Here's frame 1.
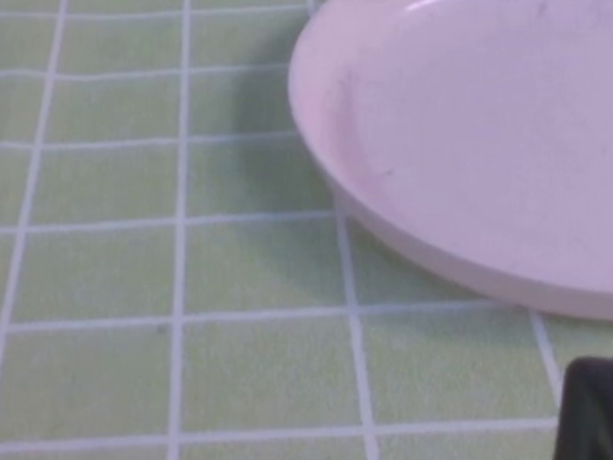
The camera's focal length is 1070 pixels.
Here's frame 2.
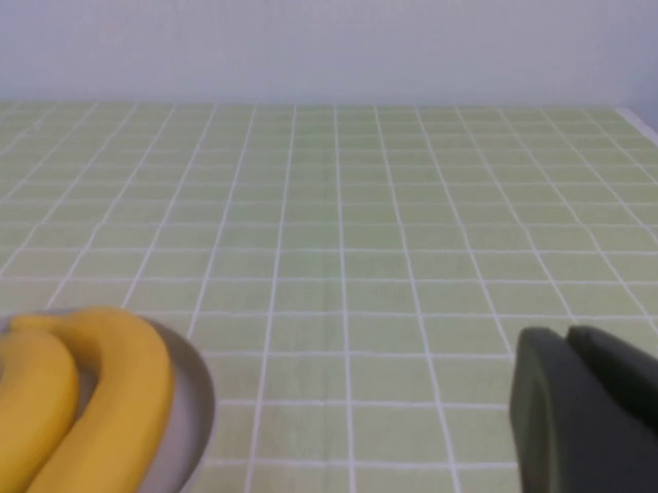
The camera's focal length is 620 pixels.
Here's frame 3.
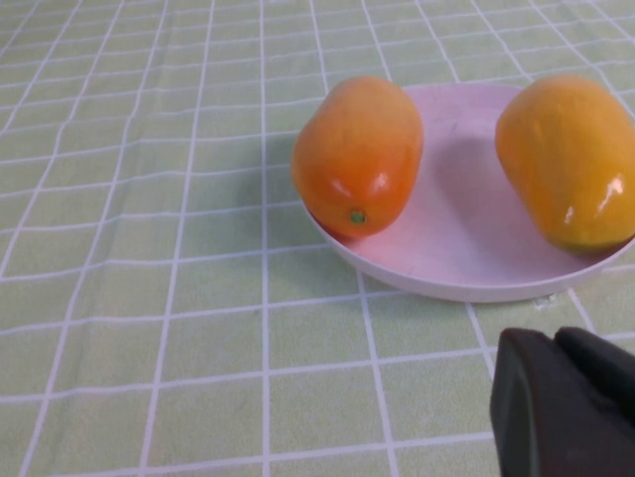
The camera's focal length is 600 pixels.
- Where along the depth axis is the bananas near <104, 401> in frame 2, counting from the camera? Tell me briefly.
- Around 11.1in.
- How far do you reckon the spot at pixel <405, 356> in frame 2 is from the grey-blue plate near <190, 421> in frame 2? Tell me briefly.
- My estimate is 5.1in.
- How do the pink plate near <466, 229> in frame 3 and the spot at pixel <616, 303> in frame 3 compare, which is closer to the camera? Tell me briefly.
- Pretty sure it's the spot at pixel <616, 303> in frame 3.
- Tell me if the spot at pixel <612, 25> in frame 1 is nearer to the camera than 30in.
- yes
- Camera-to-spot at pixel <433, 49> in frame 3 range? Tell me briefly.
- Its depth is about 19.1in.
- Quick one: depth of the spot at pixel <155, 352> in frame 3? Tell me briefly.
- Close to 11.0in.
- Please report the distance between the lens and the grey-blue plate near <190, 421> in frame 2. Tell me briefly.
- 12.7in or so.
